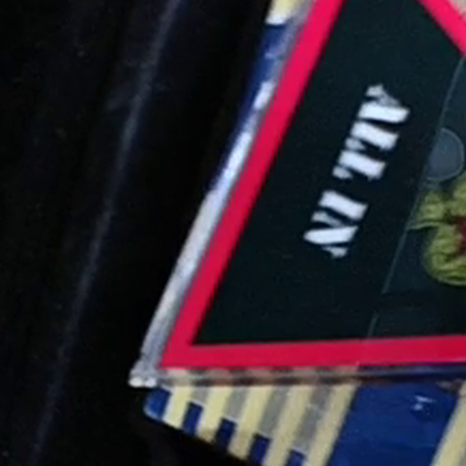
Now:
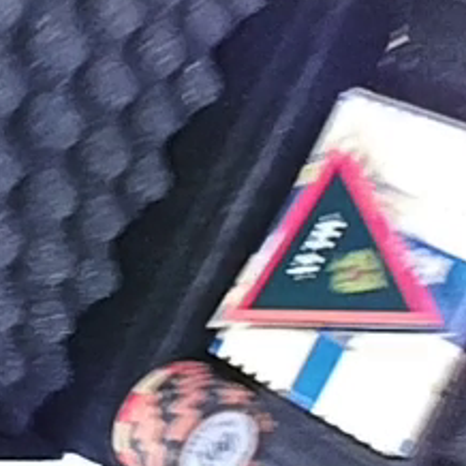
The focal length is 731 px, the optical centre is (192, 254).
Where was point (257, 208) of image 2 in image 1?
[186, 85]
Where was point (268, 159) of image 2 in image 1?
out of view
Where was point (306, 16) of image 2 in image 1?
out of view
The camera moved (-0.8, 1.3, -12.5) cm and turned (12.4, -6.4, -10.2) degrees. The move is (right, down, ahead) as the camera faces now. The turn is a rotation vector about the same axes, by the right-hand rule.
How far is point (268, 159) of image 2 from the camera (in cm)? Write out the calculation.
In image 1: out of view, so can't triangulate
Estimated depth ≈ 21.9 cm
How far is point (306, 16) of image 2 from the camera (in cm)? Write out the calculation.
In image 1: out of view, so can't triangulate
Estimated depth ≈ 22.4 cm
